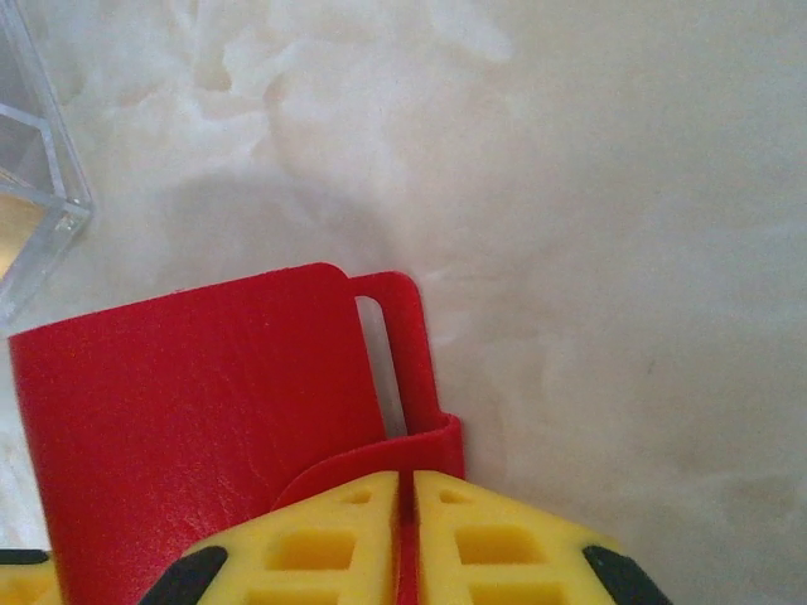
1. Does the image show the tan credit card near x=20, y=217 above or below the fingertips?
above
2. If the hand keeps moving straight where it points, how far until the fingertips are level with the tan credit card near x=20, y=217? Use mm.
90 millimetres
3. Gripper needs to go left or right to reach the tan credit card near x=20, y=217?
left
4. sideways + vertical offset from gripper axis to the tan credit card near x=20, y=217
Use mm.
126 millimetres left, 29 millimetres up
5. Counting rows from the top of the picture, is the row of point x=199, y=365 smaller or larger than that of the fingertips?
smaller
